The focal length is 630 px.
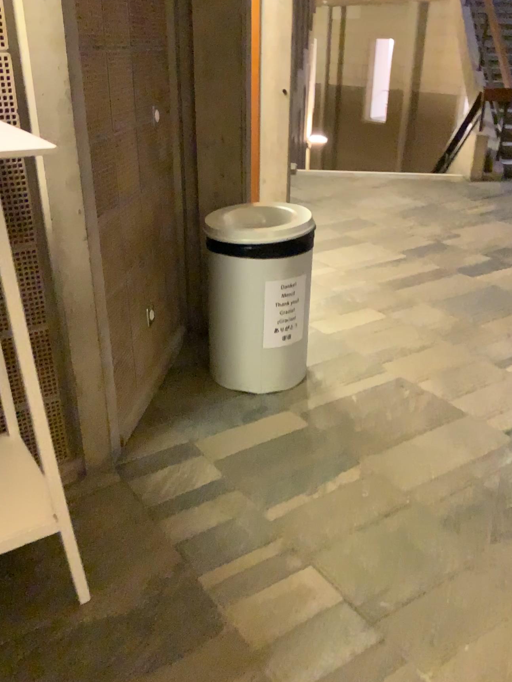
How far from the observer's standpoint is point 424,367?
2.96 m

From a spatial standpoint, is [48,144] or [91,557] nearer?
[48,144]

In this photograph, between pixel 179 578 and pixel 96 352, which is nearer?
pixel 179 578

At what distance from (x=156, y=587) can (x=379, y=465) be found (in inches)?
36.2

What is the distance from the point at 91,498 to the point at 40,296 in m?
0.69

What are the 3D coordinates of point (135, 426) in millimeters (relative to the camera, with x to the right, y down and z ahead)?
(-470, 336, 2473)

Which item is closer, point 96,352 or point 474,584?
point 474,584

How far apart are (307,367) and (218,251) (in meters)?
0.76

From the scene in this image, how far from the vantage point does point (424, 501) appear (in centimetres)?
208

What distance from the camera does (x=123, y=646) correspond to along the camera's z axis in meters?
1.56

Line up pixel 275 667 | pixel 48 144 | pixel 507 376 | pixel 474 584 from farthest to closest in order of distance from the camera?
pixel 507 376
pixel 474 584
pixel 275 667
pixel 48 144

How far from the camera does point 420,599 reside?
170 cm

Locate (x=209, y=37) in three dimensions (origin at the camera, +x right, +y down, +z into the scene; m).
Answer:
(-0.19, -1.26, 2.65)

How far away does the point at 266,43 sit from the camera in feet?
13.0

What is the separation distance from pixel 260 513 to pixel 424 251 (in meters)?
3.10

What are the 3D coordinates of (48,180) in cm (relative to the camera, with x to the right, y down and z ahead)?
(-59, -46, 182)

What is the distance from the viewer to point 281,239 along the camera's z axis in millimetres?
2448

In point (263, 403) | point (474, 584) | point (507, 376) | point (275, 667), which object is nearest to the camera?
point (275, 667)

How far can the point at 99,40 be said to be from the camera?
6.34ft

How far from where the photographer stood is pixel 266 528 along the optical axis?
1.95 meters

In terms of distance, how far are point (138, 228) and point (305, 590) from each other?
56.9 inches

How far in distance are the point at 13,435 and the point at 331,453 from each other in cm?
110

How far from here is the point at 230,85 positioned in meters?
2.68
